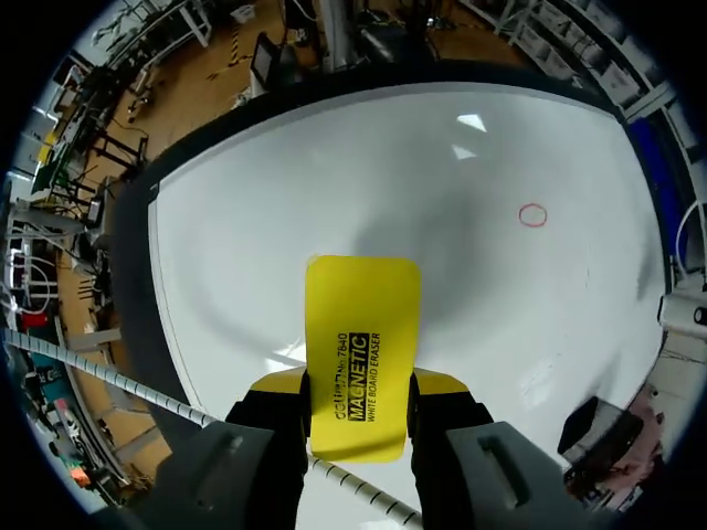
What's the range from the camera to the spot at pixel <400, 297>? Approx. 3.5 inches.
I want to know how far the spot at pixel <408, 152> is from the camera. Approx. 6.9 inches.
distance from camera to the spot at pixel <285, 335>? Approx. 6.7 inches.
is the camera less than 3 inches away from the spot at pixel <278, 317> No.
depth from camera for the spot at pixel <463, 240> Approx. 6.7 inches.
